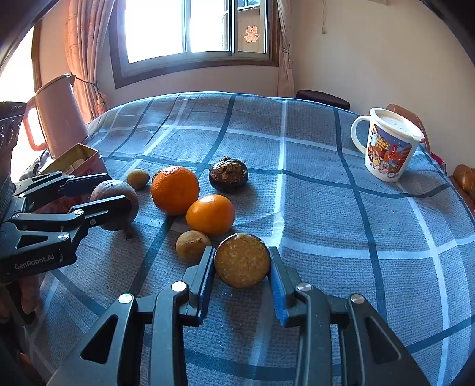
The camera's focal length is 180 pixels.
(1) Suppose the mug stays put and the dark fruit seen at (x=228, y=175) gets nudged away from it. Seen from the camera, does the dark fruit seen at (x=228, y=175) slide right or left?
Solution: Left.
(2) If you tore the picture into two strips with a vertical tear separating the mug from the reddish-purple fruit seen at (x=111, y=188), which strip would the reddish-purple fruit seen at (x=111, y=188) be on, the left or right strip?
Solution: Left.
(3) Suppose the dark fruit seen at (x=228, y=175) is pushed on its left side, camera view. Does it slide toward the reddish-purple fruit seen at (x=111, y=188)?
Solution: No.
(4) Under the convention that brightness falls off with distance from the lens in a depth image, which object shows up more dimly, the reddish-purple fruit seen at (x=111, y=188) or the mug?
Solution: The mug.
